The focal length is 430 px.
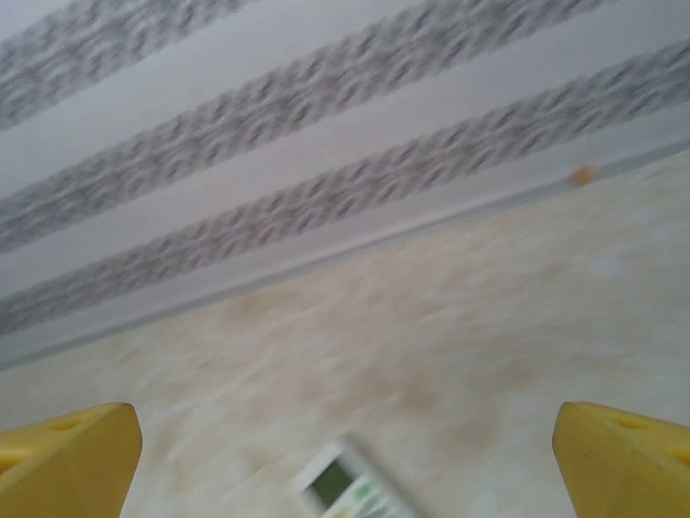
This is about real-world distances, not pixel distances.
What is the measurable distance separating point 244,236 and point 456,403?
36.6cm

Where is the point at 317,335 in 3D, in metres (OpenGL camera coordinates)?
(-0.031, -0.081, -0.480)

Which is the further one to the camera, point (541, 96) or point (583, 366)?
point (541, 96)

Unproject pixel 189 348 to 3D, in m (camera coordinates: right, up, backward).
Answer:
(-0.206, -0.111, -0.558)

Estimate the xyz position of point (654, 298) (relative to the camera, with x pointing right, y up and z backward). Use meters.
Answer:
(0.259, -0.029, -0.351)

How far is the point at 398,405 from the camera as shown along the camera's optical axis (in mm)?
376

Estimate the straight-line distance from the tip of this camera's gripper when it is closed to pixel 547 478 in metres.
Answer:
0.26

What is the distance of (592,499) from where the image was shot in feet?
0.27

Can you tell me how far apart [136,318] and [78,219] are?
7.10 inches

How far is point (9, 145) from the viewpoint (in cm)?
51.1

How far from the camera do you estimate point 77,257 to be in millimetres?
619

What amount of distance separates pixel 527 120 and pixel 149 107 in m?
0.43

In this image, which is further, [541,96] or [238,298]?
[238,298]

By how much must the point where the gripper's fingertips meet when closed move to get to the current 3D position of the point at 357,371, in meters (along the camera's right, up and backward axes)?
(0.011, -0.072, -0.327)

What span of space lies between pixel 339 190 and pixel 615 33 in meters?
0.34

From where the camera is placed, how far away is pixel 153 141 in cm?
50.6

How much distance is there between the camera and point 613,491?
74 mm

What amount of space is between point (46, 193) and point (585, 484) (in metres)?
0.66

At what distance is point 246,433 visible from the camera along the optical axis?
0.42m

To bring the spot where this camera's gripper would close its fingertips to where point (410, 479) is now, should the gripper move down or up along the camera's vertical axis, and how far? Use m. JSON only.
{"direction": "down", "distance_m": 0.131}

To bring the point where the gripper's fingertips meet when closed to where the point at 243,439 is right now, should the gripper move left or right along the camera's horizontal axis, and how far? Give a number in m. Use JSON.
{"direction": "left", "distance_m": 0.101}

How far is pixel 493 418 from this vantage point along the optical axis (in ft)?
1.09

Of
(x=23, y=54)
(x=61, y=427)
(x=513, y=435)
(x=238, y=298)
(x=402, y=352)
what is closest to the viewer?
(x=61, y=427)

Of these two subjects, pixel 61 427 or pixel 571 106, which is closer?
pixel 61 427

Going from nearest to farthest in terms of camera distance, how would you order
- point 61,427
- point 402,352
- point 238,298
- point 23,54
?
point 61,427 < point 402,352 < point 23,54 < point 238,298

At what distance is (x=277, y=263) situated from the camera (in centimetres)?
61.4

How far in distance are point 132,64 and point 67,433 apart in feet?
1.58
